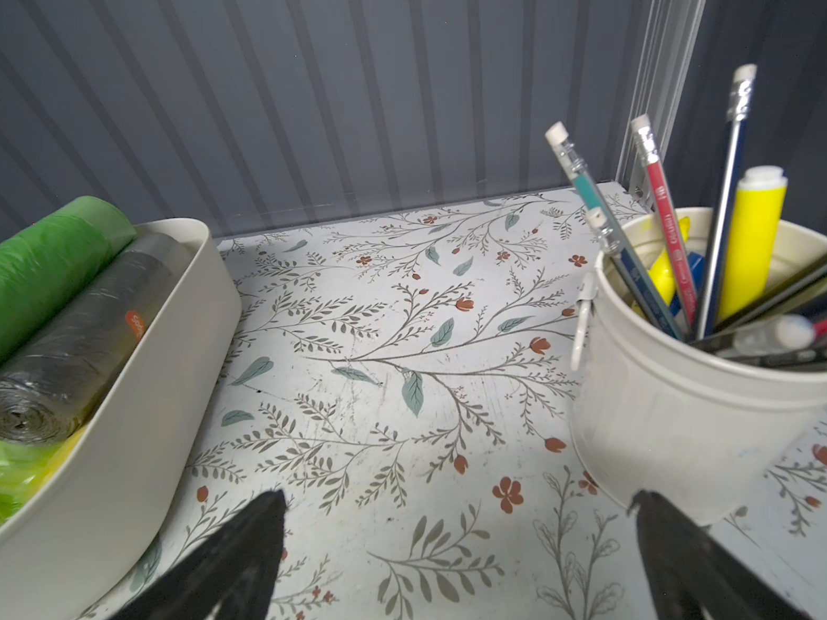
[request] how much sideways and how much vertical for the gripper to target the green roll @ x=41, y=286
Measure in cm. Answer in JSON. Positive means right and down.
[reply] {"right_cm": -23.9, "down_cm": -1.0}
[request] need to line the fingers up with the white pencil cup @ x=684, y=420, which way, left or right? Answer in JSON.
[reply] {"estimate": "right"}
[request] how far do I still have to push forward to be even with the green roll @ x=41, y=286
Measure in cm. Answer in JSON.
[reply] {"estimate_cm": 12.0}
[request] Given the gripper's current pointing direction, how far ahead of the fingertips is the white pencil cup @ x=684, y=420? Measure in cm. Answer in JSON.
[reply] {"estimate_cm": 4.2}
